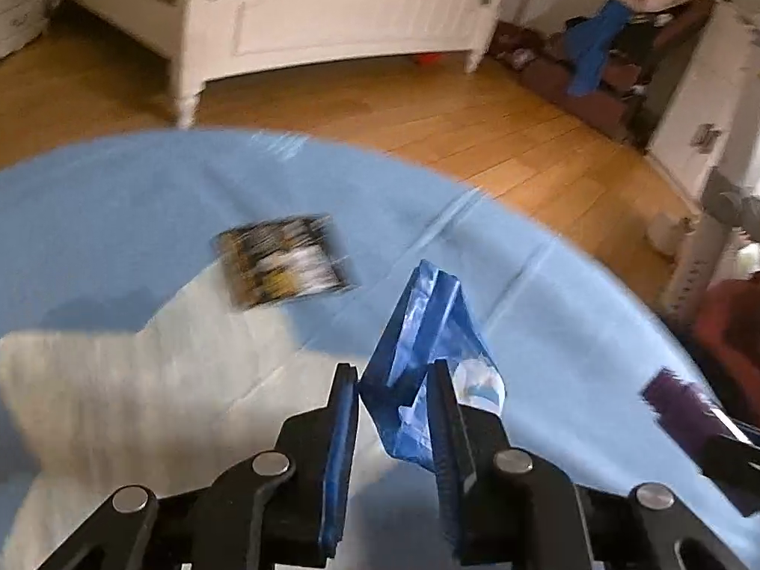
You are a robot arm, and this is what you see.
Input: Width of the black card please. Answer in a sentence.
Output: Side to side, the width of the black card is about 64 mm.
